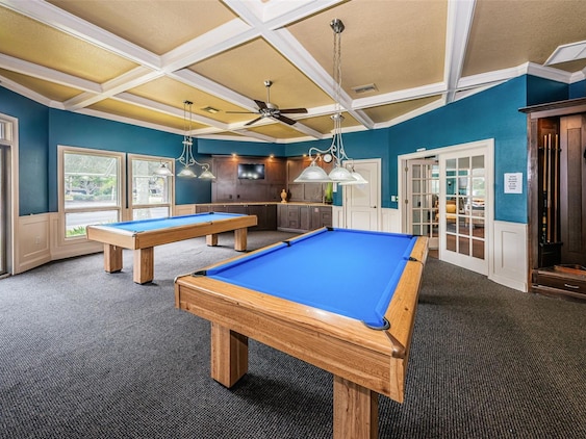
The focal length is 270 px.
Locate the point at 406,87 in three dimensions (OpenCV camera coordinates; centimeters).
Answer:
(172, -199, 408)

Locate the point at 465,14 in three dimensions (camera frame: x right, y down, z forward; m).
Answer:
(1.43, -1.70, 2.22)

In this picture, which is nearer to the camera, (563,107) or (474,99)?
(563,107)

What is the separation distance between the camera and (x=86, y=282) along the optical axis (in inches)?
144

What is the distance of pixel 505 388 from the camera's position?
1.68 metres

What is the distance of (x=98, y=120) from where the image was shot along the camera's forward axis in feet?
17.8

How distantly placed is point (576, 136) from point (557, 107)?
583 mm

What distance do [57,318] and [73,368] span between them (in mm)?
1027

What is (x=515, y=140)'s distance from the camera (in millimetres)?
3388

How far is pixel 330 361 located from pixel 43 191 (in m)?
5.77

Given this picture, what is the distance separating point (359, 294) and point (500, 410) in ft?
3.51

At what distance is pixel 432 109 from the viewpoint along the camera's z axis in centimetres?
473

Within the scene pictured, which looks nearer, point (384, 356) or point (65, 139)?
point (384, 356)

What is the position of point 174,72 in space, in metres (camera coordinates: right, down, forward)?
(-1.46, -1.82, 3.38)

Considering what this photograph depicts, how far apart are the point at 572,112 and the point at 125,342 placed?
5052 mm

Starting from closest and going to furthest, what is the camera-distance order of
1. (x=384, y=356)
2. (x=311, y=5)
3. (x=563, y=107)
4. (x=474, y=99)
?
(x=384, y=356) < (x=311, y=5) < (x=563, y=107) < (x=474, y=99)

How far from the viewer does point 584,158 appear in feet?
10.5

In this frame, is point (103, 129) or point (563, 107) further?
point (103, 129)

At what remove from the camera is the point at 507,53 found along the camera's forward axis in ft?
9.81

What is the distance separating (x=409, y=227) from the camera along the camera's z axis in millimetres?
5662

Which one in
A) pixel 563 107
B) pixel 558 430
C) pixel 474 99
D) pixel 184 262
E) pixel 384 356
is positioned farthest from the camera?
pixel 184 262

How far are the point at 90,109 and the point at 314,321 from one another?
6184mm

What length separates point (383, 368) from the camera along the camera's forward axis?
0.94 meters
